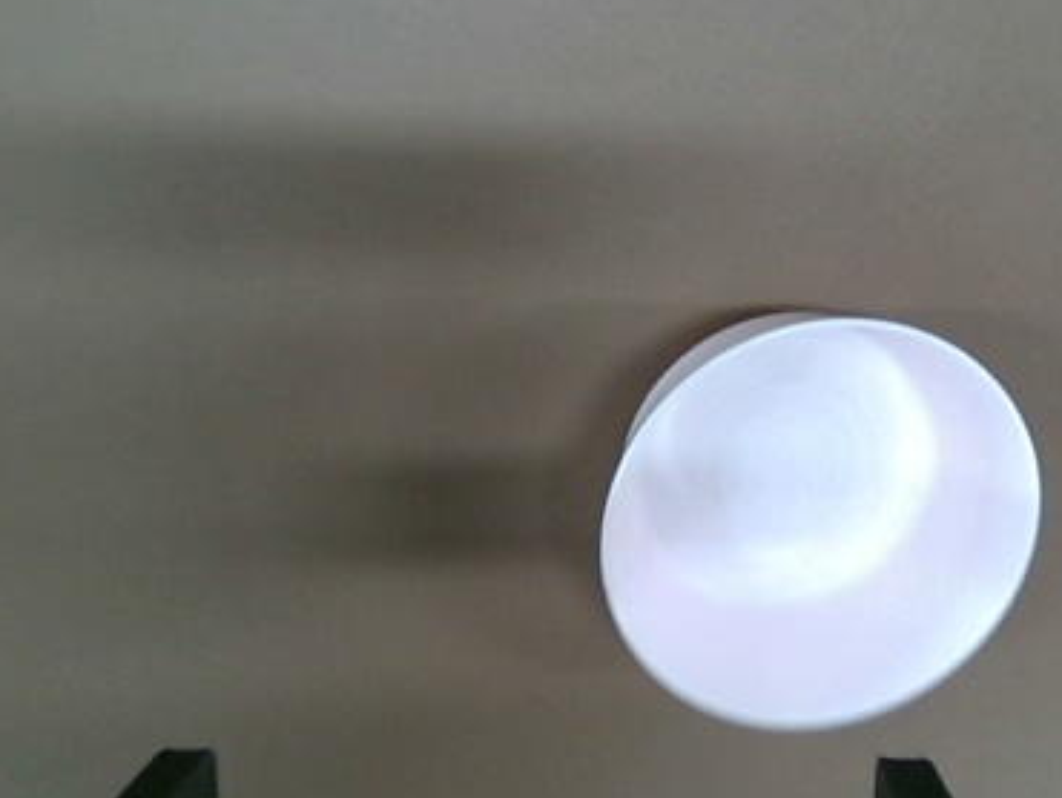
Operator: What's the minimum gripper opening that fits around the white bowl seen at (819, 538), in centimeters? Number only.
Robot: 12.7
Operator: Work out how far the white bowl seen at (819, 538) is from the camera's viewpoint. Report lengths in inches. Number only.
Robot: 13.4
